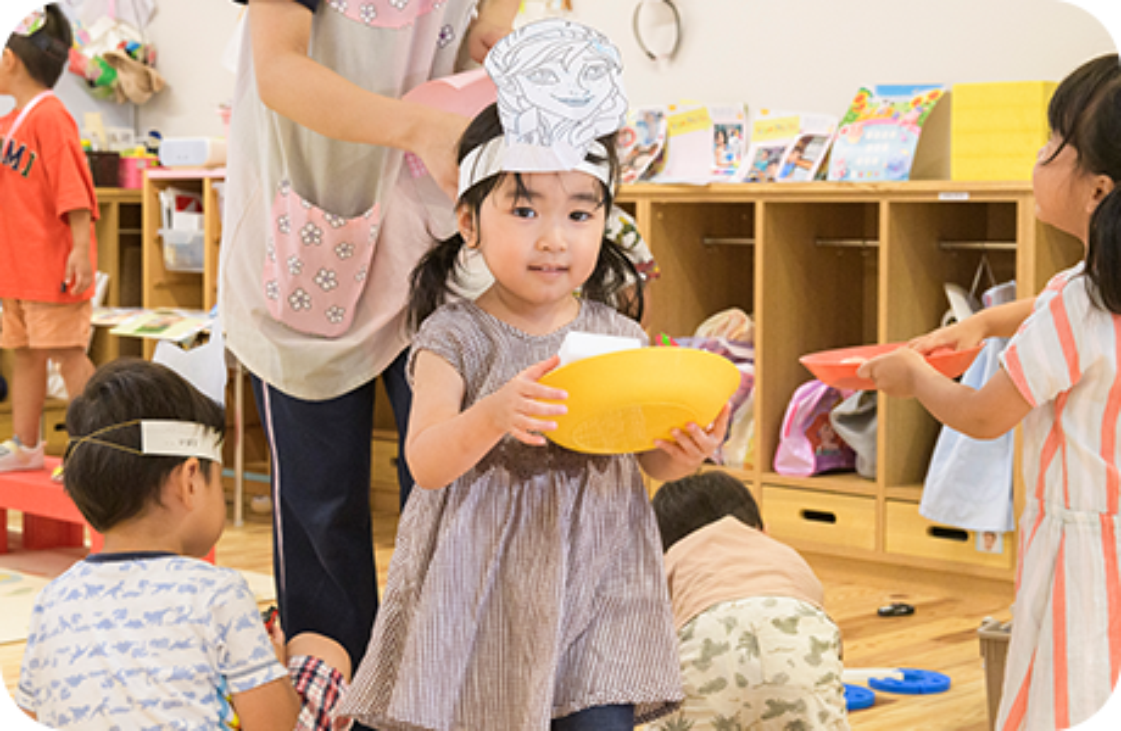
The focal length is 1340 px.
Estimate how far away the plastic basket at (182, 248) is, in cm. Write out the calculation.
Endpoints: (162, 250), (204, 250)
Real span ≈ 15.4 cm
Span in the image = 204 - 162 = 42 px
Distance = focal length × real span / span in the image = 1340 × 15.4 / 42 = 491.3 cm
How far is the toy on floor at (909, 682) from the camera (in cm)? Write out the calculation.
Endpoints: (868, 681), (950, 681)
Real span ≈ 16.1 cm
Span in the image = 950 - 868 = 82 px
Distance = focal length × real span / span in the image = 1340 × 16.1 / 82 = 263.1 cm
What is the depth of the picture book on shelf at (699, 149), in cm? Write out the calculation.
Endpoints: (664, 145), (747, 145)
Real span ≈ 24.7 cm
Span in the image = 747 - 664 = 83 px
Distance = focal length × real span / span in the image = 1340 × 24.7 / 83 = 398.8 cm
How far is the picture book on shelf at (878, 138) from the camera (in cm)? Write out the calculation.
Endpoints: (826, 178), (943, 86)
Real span ≈ 39.7 cm
Span in the image = √((943 - 826)² + (178 - 86)²) = 149 px
Distance = focal length × real span / span in the image = 1340 × 39.7 / 149 = 357.0 cm
